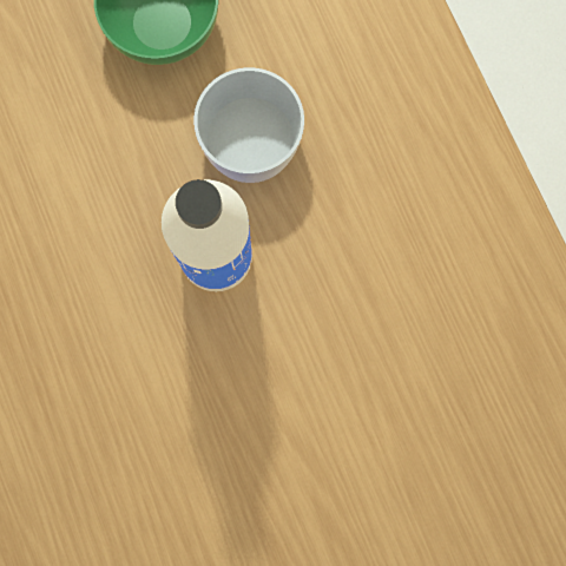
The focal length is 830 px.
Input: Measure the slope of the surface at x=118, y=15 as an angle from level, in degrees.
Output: 42
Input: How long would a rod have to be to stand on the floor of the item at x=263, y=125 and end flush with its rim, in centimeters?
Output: 4.7
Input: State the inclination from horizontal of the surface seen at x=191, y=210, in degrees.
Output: 0
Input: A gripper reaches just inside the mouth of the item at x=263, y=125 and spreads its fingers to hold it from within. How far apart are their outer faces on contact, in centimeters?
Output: 8.7
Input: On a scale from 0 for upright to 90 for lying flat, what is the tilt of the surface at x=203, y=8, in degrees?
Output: 46
